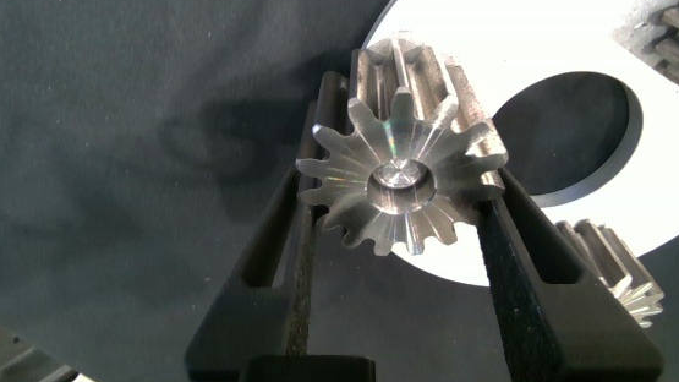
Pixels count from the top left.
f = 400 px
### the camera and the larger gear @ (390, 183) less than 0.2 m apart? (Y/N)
Y

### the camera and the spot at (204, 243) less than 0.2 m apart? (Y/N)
Y

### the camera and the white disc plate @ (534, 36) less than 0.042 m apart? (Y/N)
N

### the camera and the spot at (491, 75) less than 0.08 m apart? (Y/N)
N

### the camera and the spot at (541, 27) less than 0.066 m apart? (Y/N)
N

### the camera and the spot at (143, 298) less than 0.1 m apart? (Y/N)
N

